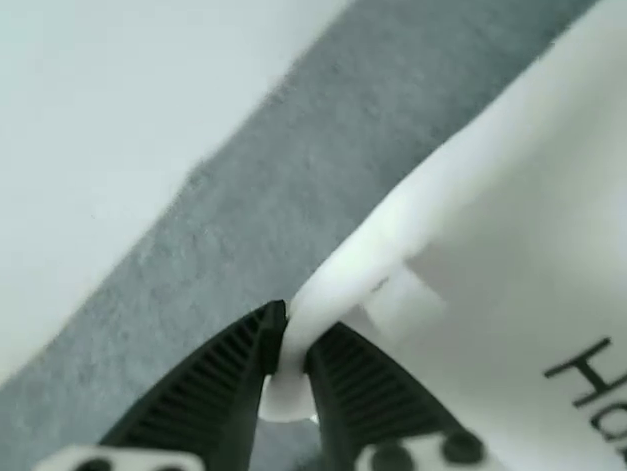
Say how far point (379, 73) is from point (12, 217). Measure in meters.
The estimated distance from point (12, 217) to point (379, 73) is 0.271 m.
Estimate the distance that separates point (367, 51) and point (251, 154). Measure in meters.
The 3D distance between point (367, 51) and point (251, 154) comes to 0.103 m.
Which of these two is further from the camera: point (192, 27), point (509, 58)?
Between point (192, 27) and point (509, 58), the more distant from the lens is point (192, 27).
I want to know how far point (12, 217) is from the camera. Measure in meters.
The distance from the camera to point (12, 217) comes out to 0.321 m.
